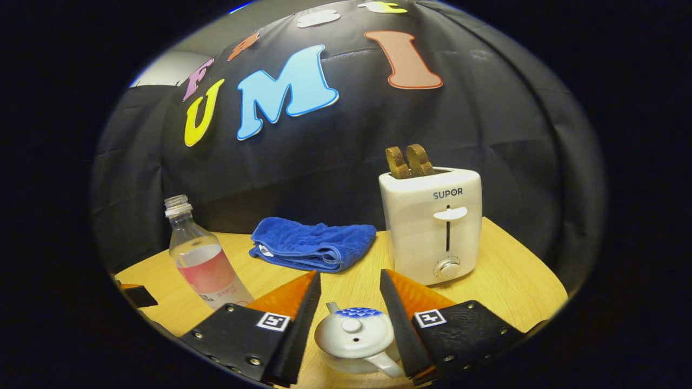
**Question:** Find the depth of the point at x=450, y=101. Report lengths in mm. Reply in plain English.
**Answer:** About 321 mm.

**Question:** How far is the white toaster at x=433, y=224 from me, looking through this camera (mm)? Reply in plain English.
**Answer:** That's 163 mm.

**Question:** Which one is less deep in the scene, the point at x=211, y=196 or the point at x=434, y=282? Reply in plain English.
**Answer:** That's the point at x=434, y=282.

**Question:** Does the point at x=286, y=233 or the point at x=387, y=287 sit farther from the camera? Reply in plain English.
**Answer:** The point at x=286, y=233 is further.

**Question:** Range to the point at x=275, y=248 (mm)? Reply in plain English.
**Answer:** The point at x=275, y=248 sits about 356 mm away.

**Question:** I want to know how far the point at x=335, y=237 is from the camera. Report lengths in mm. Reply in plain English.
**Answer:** Around 368 mm.

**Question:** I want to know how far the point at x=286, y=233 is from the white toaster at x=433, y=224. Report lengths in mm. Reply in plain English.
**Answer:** Straight line: 379 mm.

